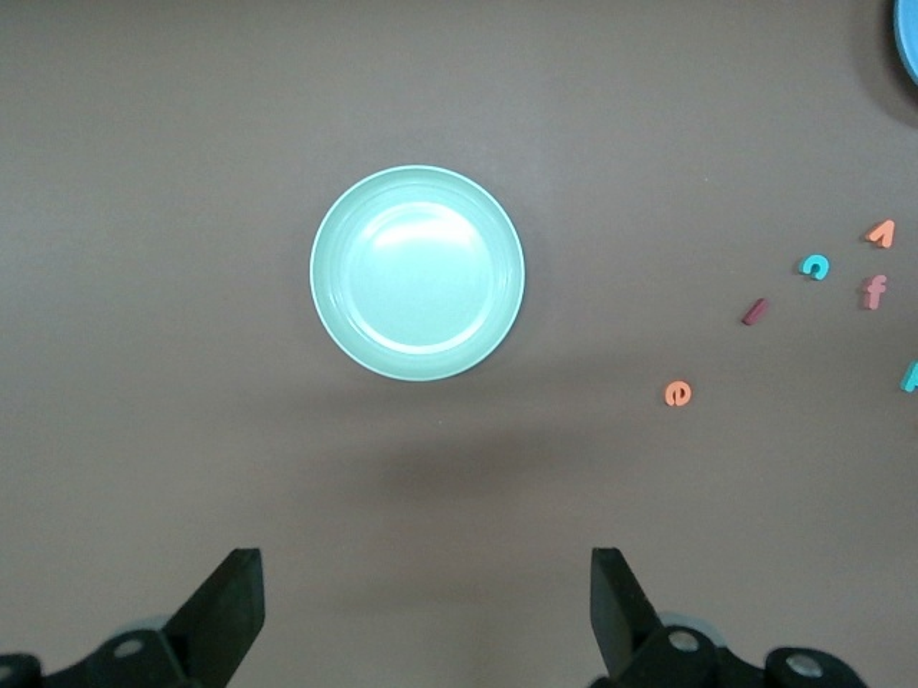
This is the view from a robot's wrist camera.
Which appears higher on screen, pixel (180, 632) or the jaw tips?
the jaw tips
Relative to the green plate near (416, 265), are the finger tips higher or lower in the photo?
lower
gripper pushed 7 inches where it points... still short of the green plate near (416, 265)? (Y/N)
Y
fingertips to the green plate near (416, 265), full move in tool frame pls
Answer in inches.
1.4 left, 4.3 up, 14.9 forward
